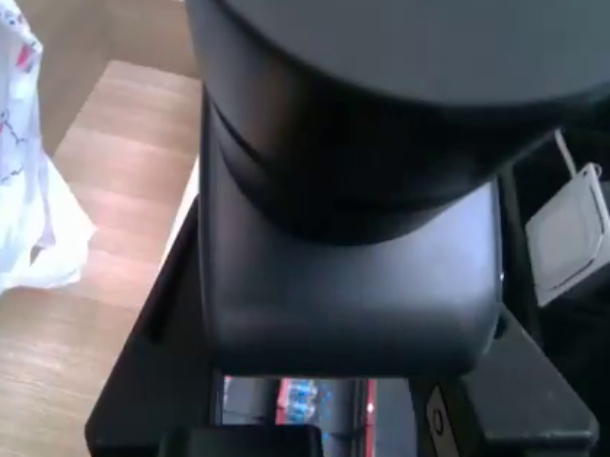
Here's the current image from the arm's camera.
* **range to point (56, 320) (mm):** 495
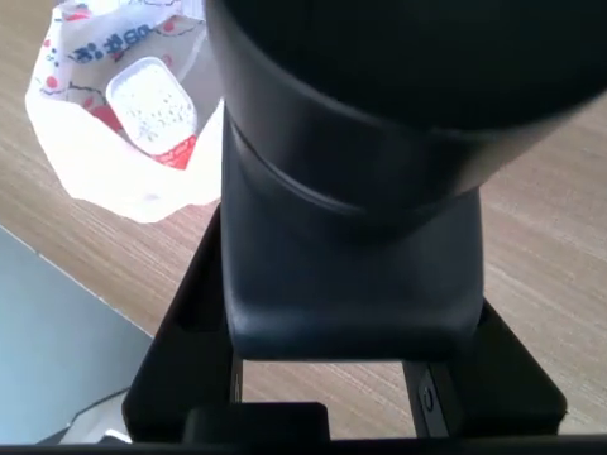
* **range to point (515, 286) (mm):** 364
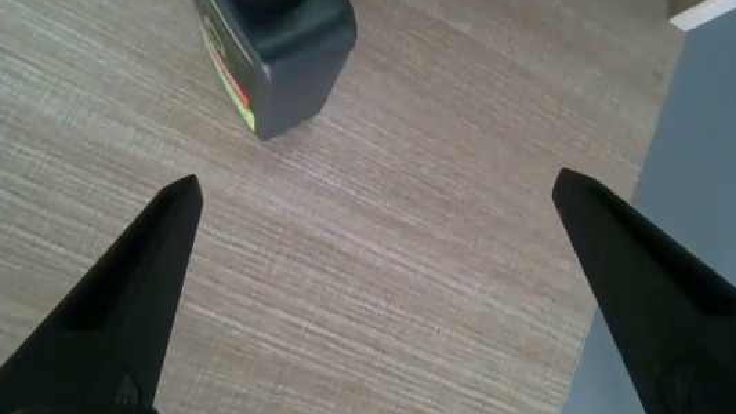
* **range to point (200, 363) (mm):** 213
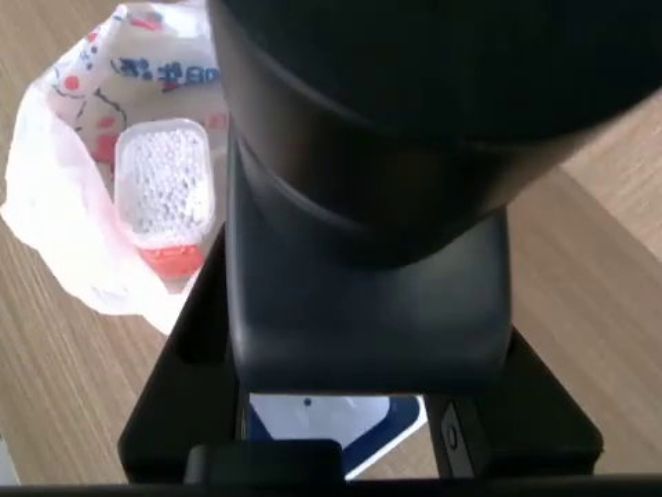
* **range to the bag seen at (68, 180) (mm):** 271
